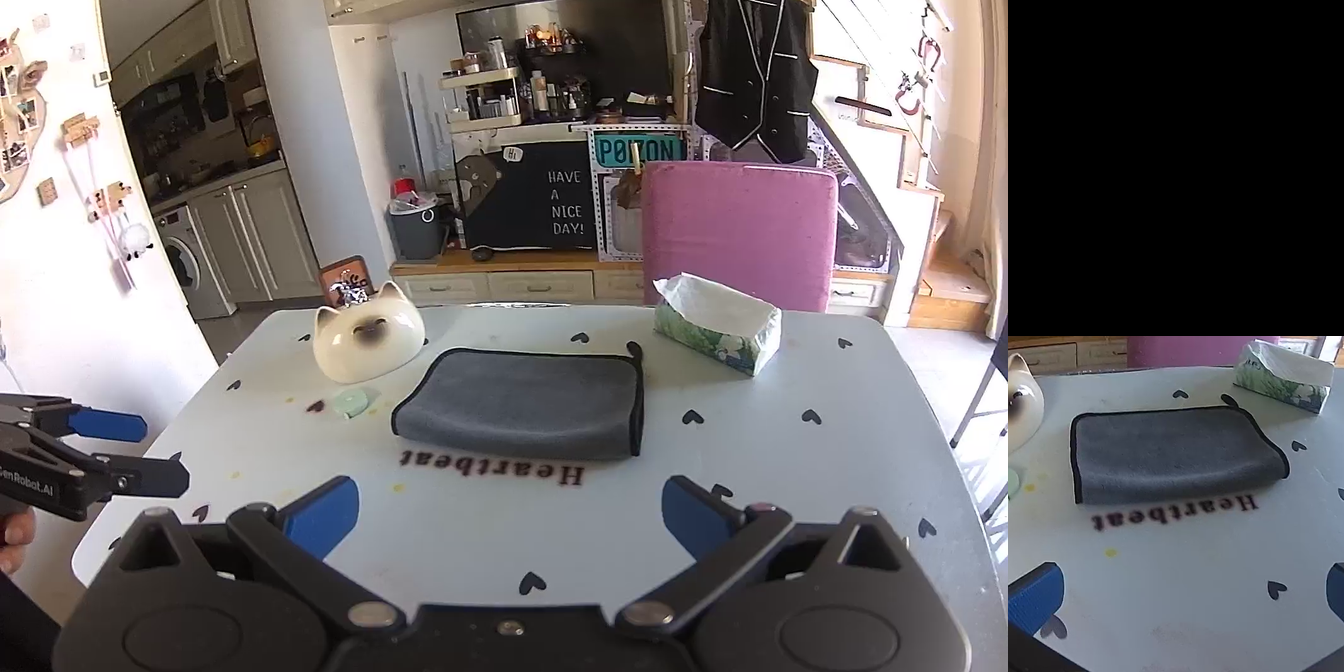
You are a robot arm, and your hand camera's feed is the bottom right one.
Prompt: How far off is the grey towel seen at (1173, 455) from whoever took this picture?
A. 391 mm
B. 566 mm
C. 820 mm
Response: B

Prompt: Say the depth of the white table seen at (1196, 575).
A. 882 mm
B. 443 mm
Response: B

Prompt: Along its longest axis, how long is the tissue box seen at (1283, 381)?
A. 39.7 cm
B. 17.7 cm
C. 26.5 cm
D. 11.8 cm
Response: B

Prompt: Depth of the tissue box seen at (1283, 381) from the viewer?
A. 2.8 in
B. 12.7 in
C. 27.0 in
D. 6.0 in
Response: C

